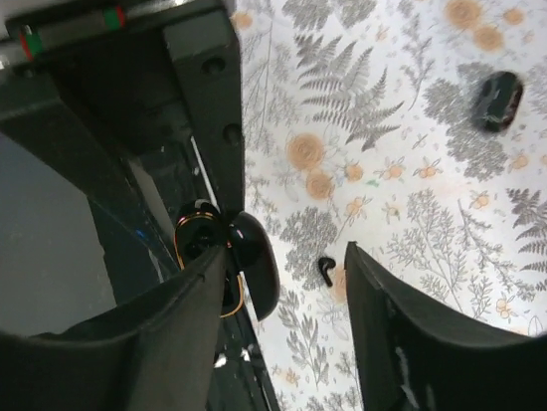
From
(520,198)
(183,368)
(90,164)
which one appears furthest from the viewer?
(520,198)

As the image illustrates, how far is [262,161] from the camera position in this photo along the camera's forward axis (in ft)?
1.406

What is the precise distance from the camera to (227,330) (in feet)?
1.346

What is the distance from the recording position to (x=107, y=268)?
0.432 m

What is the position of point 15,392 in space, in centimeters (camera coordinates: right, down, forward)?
(-2.7, 2.0, 4.2)

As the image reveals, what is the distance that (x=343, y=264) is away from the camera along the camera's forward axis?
403 mm

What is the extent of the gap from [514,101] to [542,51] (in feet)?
0.274

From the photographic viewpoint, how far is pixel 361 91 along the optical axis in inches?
16.81

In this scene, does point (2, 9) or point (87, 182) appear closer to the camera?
point (2, 9)

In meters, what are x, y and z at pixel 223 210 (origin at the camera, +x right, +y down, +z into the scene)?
(-0.022, 0.002, 0.171)

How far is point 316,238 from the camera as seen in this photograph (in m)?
0.410

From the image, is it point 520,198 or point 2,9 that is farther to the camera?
point 520,198

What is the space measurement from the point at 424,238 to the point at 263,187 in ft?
0.581

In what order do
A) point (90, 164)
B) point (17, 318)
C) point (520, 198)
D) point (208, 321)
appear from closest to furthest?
point (208, 321), point (90, 164), point (520, 198), point (17, 318)

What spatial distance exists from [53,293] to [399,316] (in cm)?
45.2

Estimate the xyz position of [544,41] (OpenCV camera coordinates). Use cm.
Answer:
(29.7, -18.0, 41.1)

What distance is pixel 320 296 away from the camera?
40.2 centimetres

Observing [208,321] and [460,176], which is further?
[460,176]

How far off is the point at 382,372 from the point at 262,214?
0.334m

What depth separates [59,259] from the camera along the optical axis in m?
0.441

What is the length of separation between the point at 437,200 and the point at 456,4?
0.226 meters

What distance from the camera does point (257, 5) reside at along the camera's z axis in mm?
456
